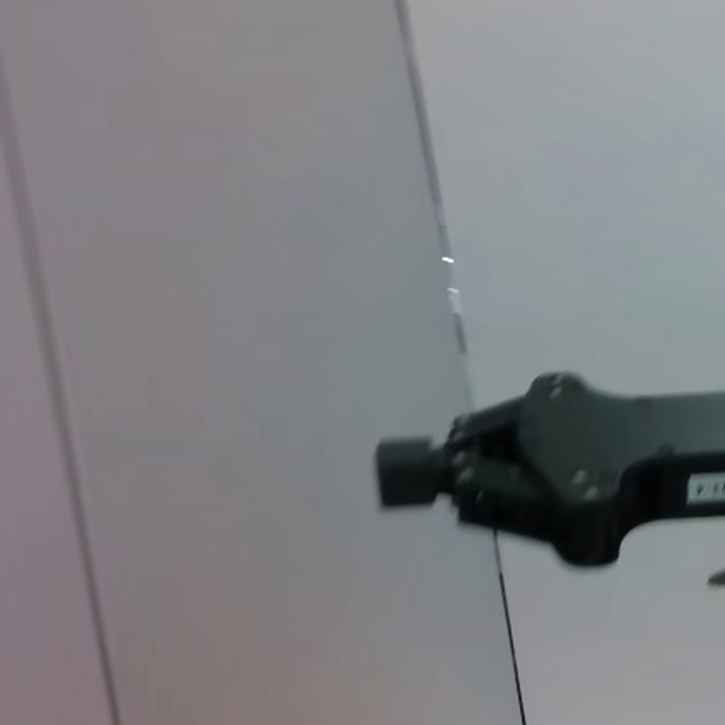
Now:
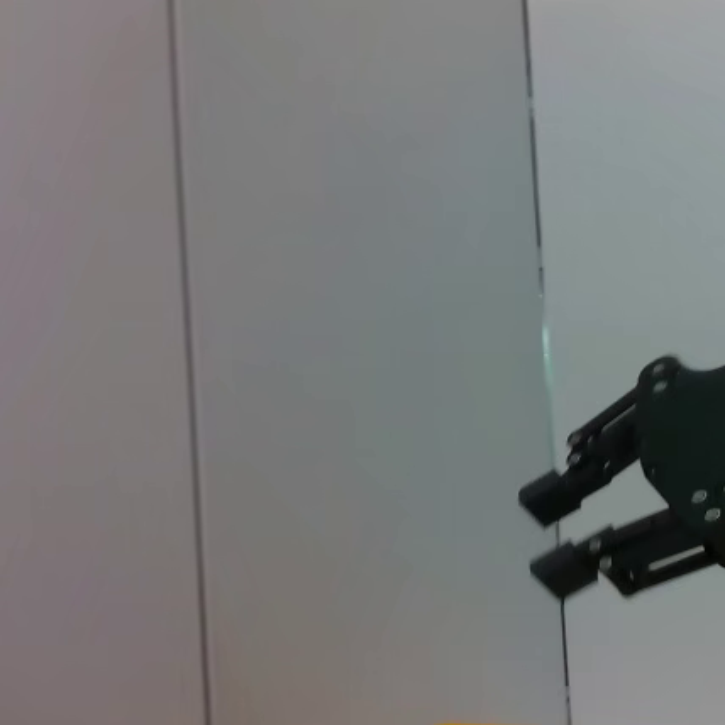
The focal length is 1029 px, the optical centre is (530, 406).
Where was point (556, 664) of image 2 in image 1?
[506, 664]
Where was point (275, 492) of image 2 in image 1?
[179, 539]
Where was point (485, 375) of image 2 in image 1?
[403, 381]
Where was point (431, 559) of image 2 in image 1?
[361, 581]
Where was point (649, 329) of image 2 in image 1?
[569, 316]
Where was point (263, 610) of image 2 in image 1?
[178, 665]
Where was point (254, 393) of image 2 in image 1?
[146, 439]
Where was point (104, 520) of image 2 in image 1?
out of view
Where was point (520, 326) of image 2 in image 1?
[437, 324]
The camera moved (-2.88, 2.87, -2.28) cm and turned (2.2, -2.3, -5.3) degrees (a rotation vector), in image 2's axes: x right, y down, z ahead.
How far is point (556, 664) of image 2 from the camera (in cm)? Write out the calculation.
Match in image 1: (506, 664)
Lens distortion: small
Corrected for the turn = (506, 664) rotated by (-2.2, 2.3, 5.3) degrees = (521, 705)
Disparity in y = 705 - 664 = 41 px
Pixels from centre = 705 - 406 = 299 px
Depth = (focal length · move down - pixels from centre · move ahead) / disparity = (1029 · 2.87 - 299 · (-2.28)) / 41 = (2953.23 - (-681.72)) / 41 = 3634.95 / 41 = 88.7 cm
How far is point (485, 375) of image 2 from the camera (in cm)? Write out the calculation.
Match in image 1: (403, 381)
Lens distortion: small
Corrected for the turn = (403, 381) rotated by (-2.2, 2.3, 5.3) degrees = (446, 411)
Disparity in x = 446 - 485 = -39 px
Pixels from centre = 446 - 530 = -84 px
Depth = (focal length · move right - pixels from centre · move ahead) / disparity = (1029 · (-2.88) - (-84) · (-2.28)) / (-39) = (-2963.52 - 191.52) / (-39) = -3155.04 / (-39) = 80.9 cm
